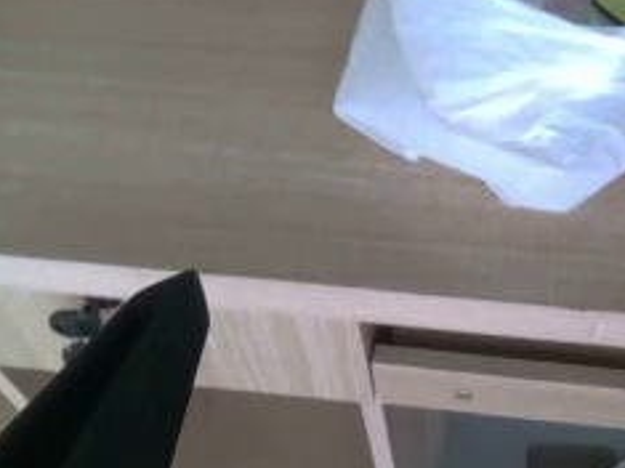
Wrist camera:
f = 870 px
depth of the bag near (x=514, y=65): 0.39 metres
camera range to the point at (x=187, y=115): 0.51 metres
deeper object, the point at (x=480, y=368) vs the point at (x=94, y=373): The point at (x=480, y=368)
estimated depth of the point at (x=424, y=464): 0.82 metres
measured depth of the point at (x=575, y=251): 0.42 metres
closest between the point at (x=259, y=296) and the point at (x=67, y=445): The point at (x=67, y=445)
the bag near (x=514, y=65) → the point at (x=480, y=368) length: 0.18 metres
